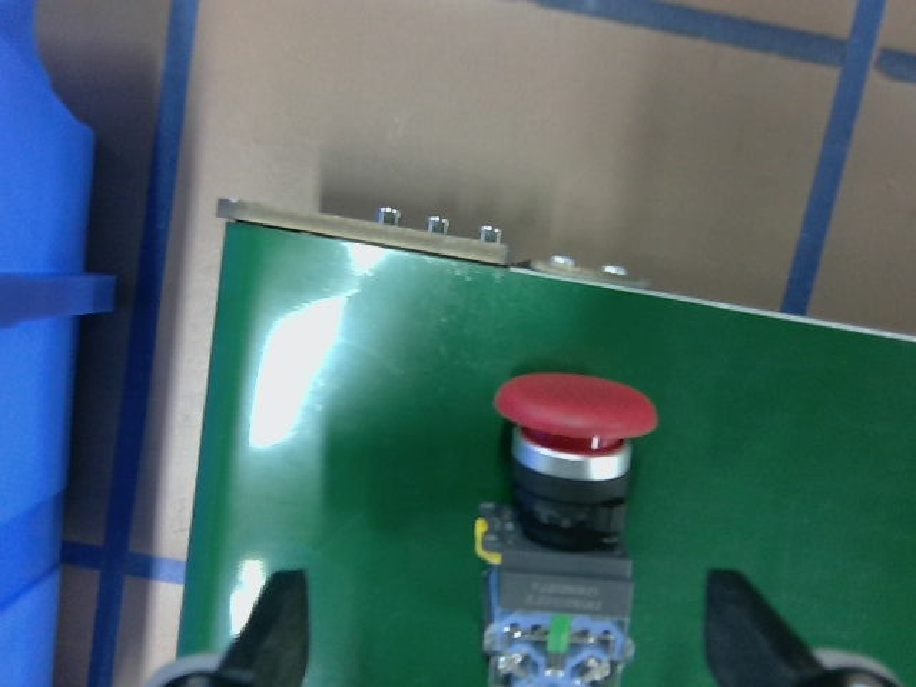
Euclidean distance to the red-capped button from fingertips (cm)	5
